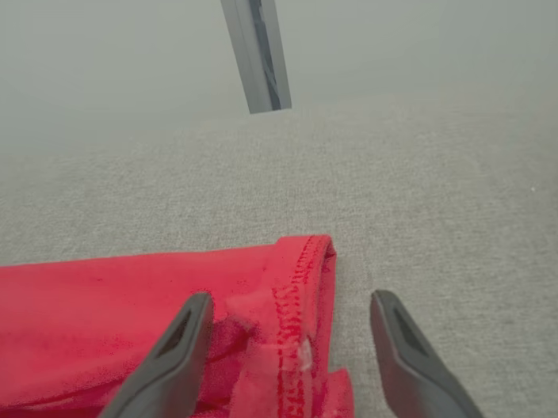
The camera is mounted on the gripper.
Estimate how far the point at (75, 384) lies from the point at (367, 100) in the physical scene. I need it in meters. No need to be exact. Approx. 0.27 m
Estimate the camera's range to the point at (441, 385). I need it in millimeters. Approx. 71 mm
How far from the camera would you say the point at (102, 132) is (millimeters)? Approx. 693 mm
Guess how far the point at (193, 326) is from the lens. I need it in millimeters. Approx. 92 mm
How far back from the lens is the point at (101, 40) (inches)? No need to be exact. Approx. 24 in
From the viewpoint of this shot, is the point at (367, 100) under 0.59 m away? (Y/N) Y
